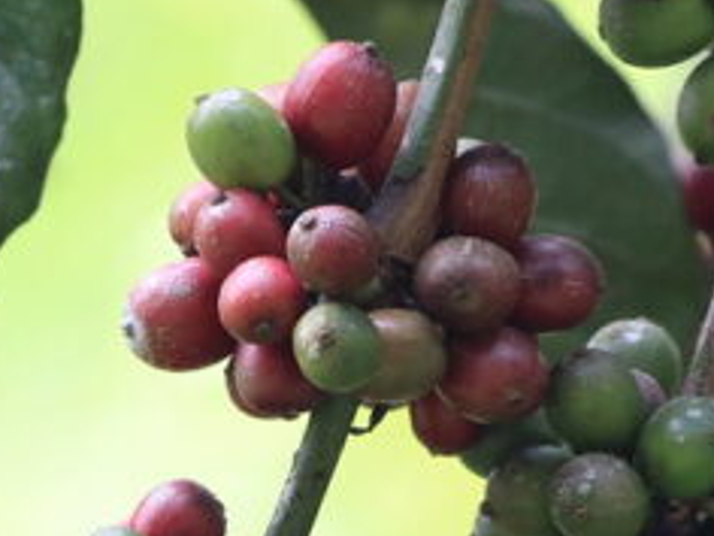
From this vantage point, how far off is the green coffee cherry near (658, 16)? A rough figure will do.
0.47 m.
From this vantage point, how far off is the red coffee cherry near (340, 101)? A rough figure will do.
0.45 m.
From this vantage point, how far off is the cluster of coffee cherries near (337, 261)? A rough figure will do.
0.43 m.
